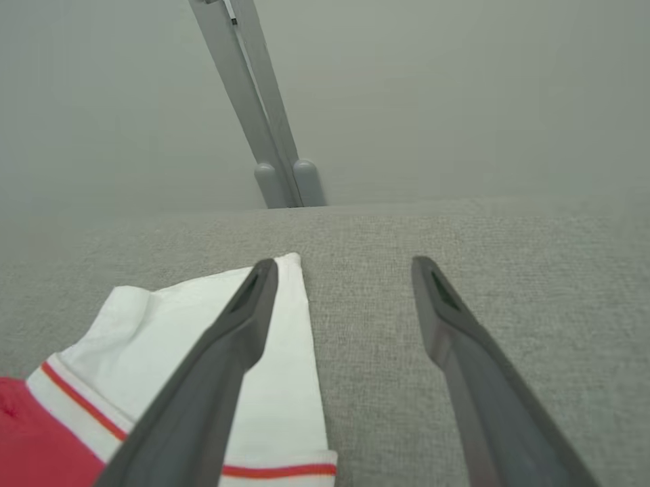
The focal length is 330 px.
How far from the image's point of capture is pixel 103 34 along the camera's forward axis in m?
0.442

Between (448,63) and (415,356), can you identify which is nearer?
(415,356)

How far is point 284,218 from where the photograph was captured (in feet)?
0.894

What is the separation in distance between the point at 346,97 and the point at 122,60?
0.319 meters

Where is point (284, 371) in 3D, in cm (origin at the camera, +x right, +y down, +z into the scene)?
(-2.1, 6.6, 17.3)

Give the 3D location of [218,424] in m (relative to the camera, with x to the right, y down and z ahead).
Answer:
(-0.021, 0.036, 0.066)

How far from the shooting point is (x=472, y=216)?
240 mm

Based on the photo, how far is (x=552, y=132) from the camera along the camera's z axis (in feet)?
1.475

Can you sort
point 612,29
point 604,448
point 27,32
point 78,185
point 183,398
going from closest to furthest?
point 183,398
point 604,448
point 612,29
point 27,32
point 78,185

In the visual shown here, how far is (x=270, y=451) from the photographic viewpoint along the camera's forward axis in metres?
0.148

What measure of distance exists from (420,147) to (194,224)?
0.354 metres

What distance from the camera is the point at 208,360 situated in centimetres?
7.2

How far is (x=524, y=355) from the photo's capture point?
0.161 metres

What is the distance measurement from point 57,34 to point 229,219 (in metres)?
0.427

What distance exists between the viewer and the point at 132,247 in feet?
0.901

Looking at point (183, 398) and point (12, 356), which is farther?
point (12, 356)

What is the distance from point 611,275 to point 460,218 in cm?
9.4

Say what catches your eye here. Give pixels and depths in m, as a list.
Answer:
- slanted grey post (250, 101): 0.486 m
